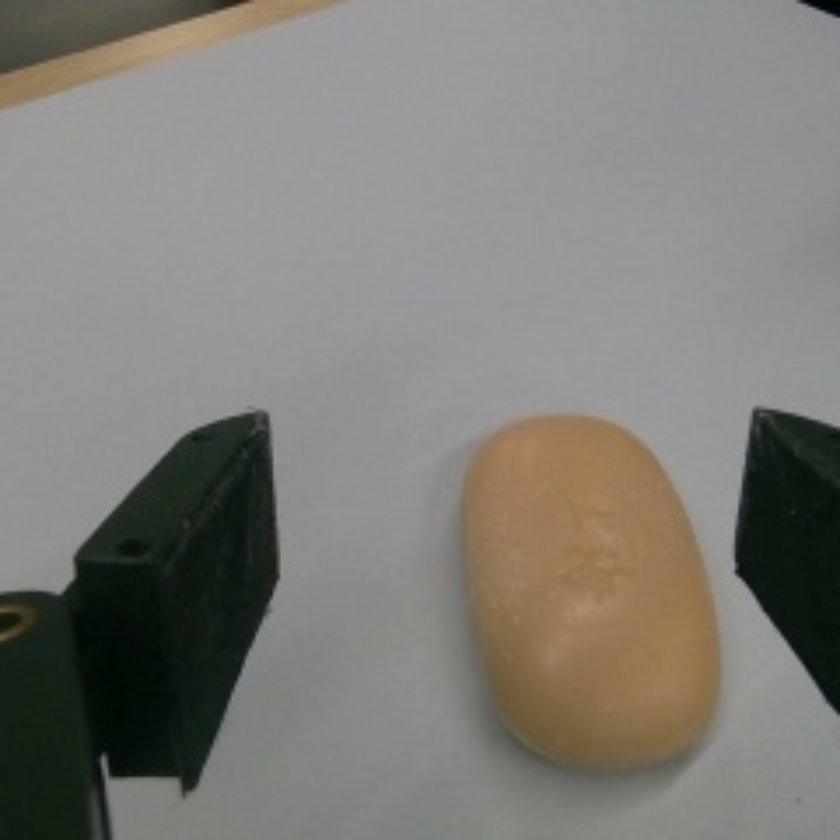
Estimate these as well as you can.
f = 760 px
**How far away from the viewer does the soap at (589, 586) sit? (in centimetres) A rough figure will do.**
17

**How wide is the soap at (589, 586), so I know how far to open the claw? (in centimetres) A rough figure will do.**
6

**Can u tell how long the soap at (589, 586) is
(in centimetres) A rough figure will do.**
9

